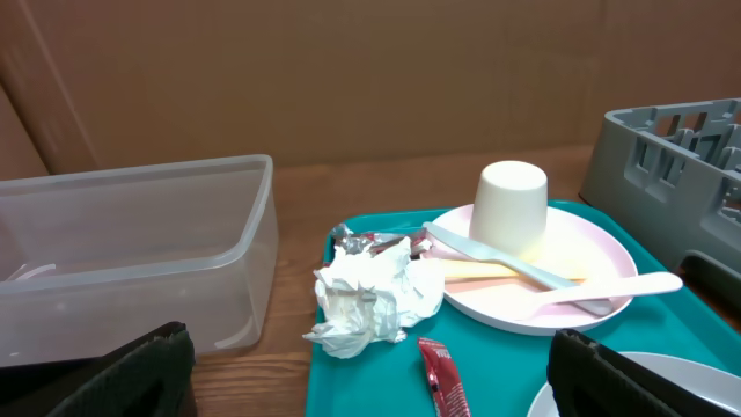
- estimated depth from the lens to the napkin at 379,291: 264 millimetres
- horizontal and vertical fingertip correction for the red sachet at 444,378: right by 48 millimetres; down by 135 millimetres
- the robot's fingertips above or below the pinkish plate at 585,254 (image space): below
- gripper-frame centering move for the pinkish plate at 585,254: right by 207 millimetres; down by 126 millimetres
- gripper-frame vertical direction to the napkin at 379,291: down
